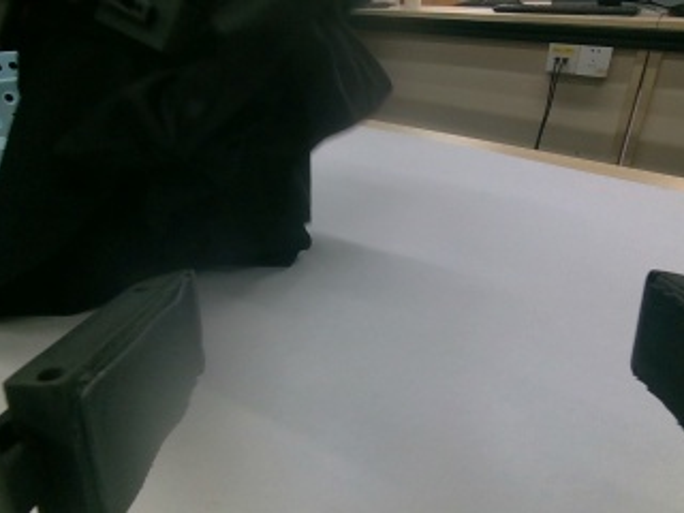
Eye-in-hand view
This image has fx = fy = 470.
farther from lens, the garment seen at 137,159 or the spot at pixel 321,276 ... spot at pixel 321,276
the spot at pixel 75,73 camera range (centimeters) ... 20.5
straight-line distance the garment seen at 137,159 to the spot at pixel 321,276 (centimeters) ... 11.3
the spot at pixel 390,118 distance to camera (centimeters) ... 171.1
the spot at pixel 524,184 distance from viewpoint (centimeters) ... 37.9
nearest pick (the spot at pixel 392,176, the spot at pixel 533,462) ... spot at pixel 533,462
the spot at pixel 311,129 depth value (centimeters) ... 22.7
